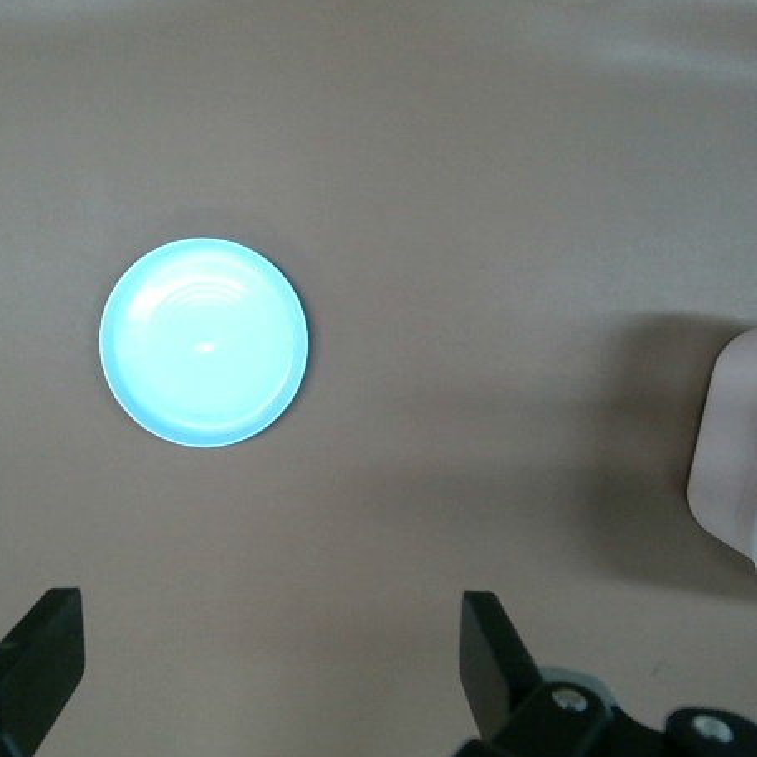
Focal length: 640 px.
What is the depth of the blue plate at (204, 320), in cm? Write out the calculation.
True span ≈ 18.5 cm
Opposite edges: (203, 239), (203, 446)
Span in the image = 446 - 239 = 207 px
Distance = focal length * true span / span in the image = 640 * 18.5 / 207 = 57.2 cm
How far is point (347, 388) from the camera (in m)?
0.591
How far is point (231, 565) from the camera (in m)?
0.605
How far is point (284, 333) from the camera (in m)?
0.579
